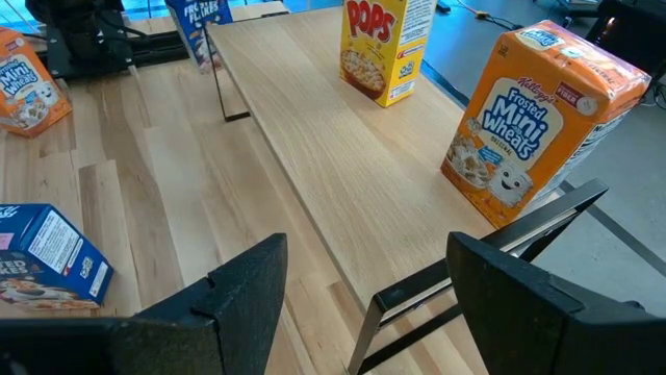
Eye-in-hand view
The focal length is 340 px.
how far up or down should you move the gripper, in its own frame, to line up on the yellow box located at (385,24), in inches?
3 inches up.

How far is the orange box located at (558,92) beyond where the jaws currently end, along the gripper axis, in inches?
~4 inches.

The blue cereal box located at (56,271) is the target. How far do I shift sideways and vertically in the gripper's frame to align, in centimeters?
24 centimeters left and 11 centimeters down.

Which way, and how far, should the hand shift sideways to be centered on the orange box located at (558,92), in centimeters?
11 centimeters right.

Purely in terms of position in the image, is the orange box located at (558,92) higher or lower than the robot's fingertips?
Higher.

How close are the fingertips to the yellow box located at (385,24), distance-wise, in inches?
~9 inches.

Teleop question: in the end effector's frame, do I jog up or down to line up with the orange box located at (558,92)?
Up.

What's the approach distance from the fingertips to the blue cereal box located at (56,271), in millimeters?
~137 millimeters.

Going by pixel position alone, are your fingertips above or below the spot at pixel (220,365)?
Above.

